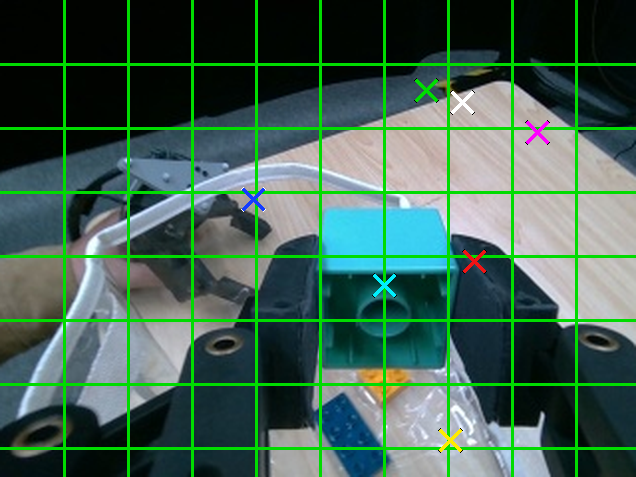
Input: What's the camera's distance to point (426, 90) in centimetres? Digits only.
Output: 153
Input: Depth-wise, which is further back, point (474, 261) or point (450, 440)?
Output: point (450, 440)
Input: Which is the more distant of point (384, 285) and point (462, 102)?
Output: point (462, 102)
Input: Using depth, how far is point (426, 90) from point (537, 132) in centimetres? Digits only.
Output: 107
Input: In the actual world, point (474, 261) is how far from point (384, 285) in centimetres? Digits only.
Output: 2
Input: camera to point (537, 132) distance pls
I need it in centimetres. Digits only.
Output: 54
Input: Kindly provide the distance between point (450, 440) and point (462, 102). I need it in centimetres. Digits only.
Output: 45
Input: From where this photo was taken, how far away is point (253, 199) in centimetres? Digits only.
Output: 51
